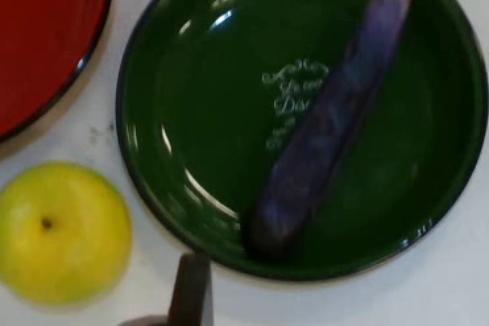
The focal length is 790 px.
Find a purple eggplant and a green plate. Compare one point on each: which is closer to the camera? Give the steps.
Purple eggplant: at (294, 189), depth ≈ 46.1 cm
Green plate: at (232, 49), depth ≈ 52.7 cm
Depths: 46.1 < 52.7
Answer: purple eggplant
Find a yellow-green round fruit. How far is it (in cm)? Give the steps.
Location: (57, 225)
Edge pixels: (57, 163), (57, 302)
Apparent size = 302 - 163 = 139 px
Actual size ≈ 7.9 cm
Depth = focal length · actual size / apparent size = 790 · 7.9 / 139 = 44.9 cm
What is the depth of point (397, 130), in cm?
50.0
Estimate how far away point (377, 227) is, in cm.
47.8
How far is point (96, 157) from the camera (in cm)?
52.0
